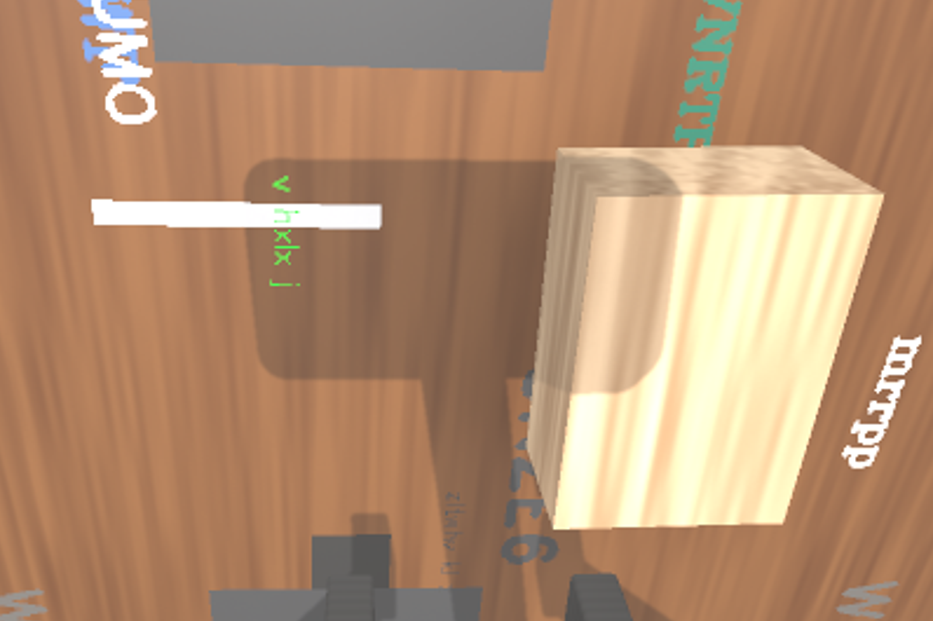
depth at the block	5.5 inches
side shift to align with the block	Right by 1.4 inches
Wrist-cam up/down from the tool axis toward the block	Up
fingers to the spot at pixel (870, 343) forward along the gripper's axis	1.8 inches
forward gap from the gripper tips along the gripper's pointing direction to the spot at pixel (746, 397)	0.7 inches
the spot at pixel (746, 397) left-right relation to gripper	Right
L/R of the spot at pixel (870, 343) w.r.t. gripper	Right
